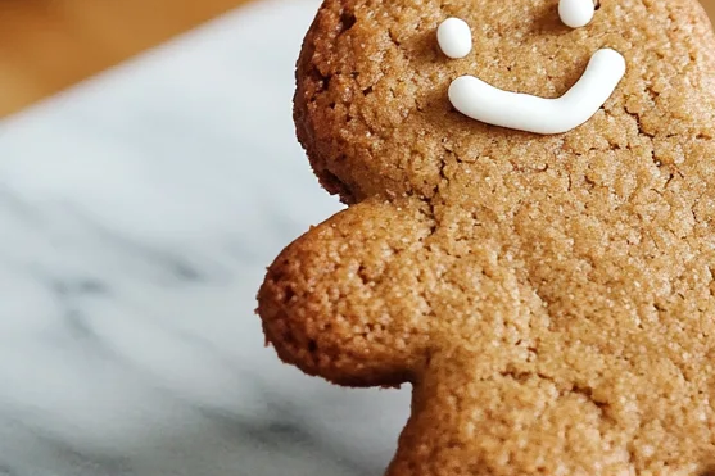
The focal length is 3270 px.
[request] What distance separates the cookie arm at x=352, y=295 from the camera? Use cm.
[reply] 37.5
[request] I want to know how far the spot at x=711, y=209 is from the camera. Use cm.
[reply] 39.1
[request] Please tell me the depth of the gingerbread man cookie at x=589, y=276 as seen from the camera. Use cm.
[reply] 38.3
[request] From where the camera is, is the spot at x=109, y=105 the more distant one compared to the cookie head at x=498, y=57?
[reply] yes
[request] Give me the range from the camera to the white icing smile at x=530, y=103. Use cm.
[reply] 38.7
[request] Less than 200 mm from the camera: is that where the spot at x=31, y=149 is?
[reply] no
